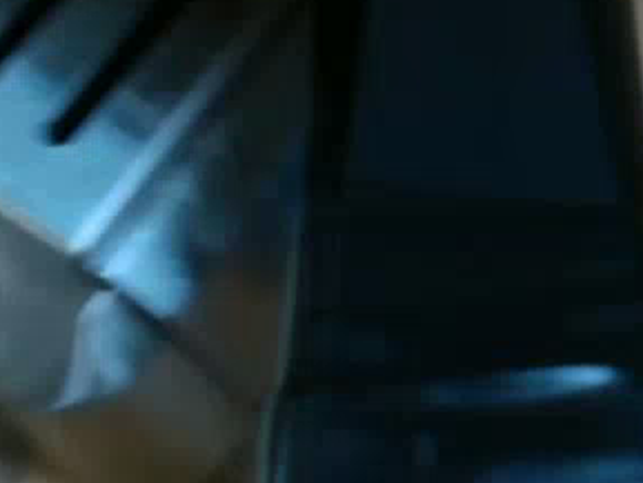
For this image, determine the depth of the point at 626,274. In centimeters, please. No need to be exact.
8 cm
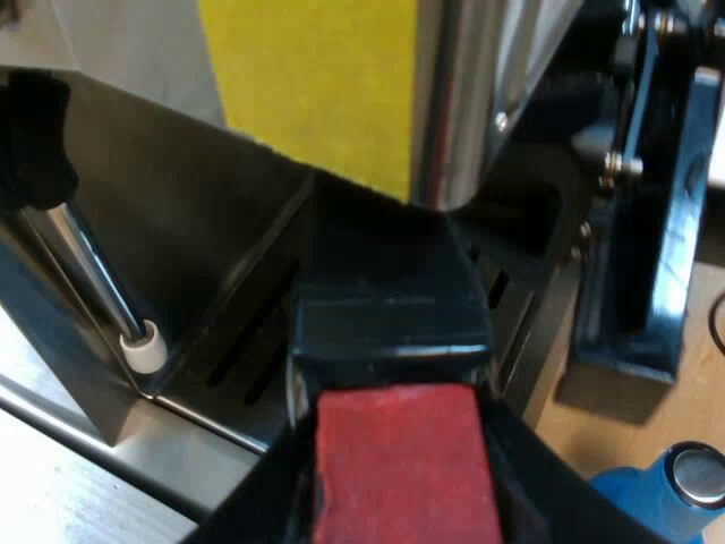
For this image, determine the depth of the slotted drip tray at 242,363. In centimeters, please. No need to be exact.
26 cm
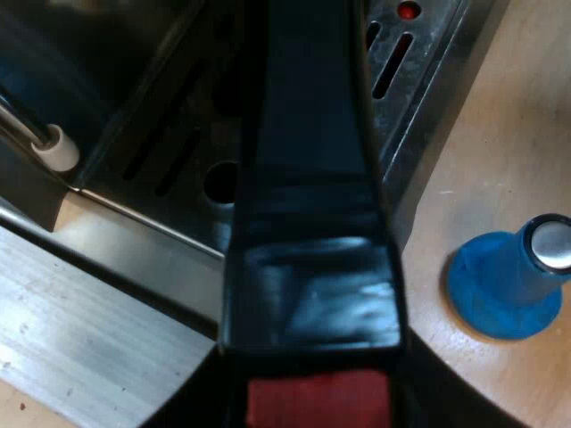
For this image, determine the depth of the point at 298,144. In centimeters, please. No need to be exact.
8 cm
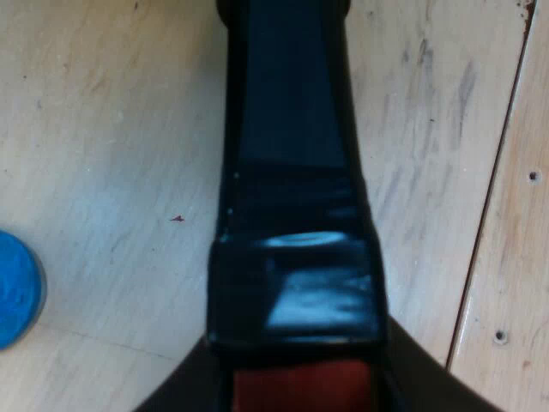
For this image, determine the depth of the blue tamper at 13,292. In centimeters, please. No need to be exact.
20 cm
